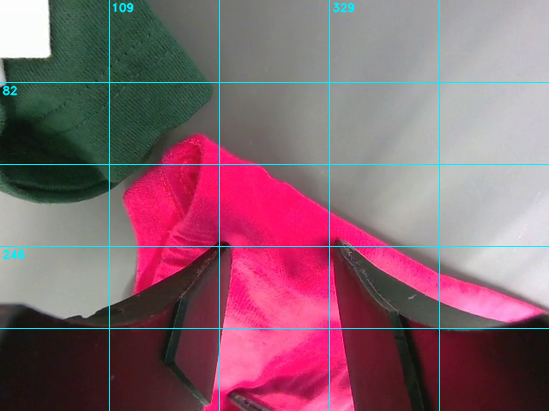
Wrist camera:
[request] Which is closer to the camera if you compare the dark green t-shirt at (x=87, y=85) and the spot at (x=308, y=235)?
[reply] the dark green t-shirt at (x=87, y=85)
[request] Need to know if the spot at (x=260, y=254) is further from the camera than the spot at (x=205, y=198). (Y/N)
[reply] Y
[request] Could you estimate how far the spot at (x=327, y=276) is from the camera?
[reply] ~0.164 metres
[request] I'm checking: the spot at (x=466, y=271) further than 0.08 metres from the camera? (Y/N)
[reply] Y
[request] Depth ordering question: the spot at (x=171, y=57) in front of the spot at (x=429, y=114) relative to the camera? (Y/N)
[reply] Y
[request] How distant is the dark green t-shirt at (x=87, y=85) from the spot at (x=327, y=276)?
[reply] ~0.126 metres
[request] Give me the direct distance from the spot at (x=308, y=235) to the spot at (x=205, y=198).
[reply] ~0.051 metres
